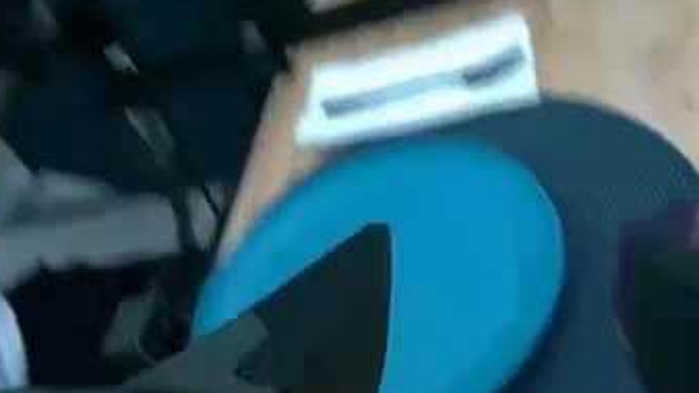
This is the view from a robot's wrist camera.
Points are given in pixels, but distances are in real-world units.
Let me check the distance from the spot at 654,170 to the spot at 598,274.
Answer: Around 4 in.
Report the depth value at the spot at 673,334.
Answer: About 3 in from the camera.
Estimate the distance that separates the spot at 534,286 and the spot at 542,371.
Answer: About 2 in, straight-line.
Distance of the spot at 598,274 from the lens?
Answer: Maybe 16 in.
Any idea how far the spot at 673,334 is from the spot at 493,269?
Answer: Looks like 15 in.
